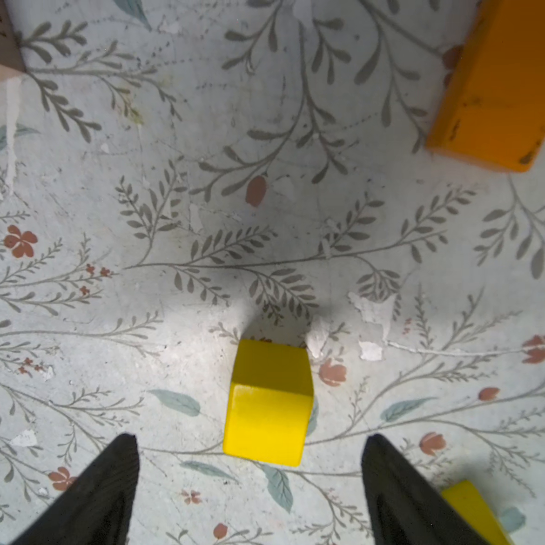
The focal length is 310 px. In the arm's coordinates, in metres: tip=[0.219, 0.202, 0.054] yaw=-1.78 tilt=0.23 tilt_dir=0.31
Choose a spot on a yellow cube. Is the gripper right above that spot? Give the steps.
Yellow cube: pixel (267, 401)
Spot straight below the gripper: (253, 410)
Error right in the picture ≈ 0.005 m
Error up in the picture ≈ 0.003 m
Picture right, in the arm's axes = (cos(yaw), sin(yaw)) = (cos(-1.78), sin(-1.78)) = (-0.208, -0.978)
Picture up, in the arm's axes = (-sin(yaw), cos(yaw)) = (0.978, -0.208)
Move = error right × picture right + error up × picture up = 0.005 × (-0.208, -0.978) + 0.003 × (0.978, -0.208) = (0.002, -0.006) m
New position = tip + move = (0.219, 0.202) + (0.002, -0.006) = (0.221, 0.196) m
Distance to move = √(0.002² + (-0.006)²) = 0.006 m
Lined up (within 0.02 m)? 0.006 < 0.02, so yes
